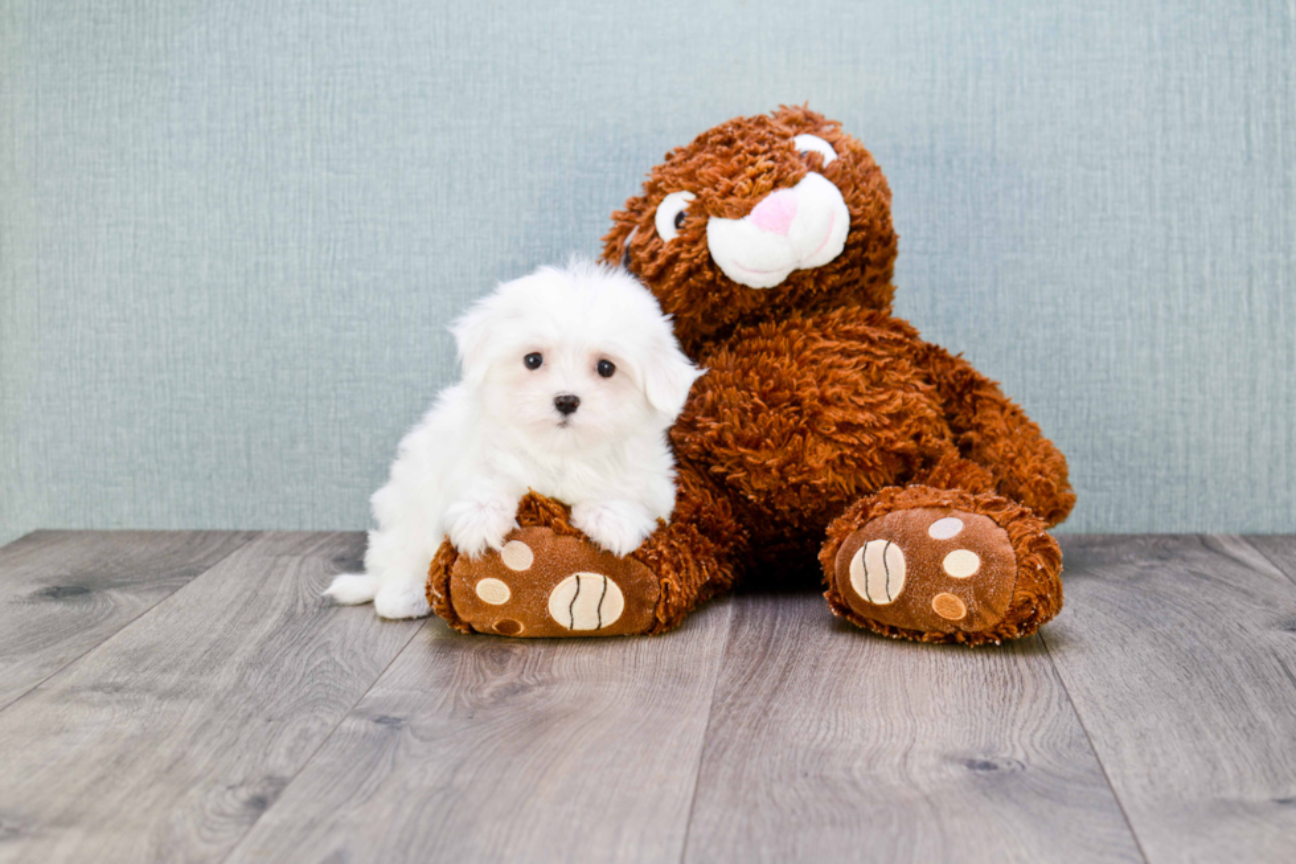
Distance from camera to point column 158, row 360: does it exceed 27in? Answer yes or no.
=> Yes
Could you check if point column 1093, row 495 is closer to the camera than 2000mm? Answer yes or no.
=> Yes
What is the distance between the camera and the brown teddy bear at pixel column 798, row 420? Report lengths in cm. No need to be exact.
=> 111cm
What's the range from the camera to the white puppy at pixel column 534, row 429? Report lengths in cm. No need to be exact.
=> 101cm
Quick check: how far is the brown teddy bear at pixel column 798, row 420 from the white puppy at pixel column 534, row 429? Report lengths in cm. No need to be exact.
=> 19cm
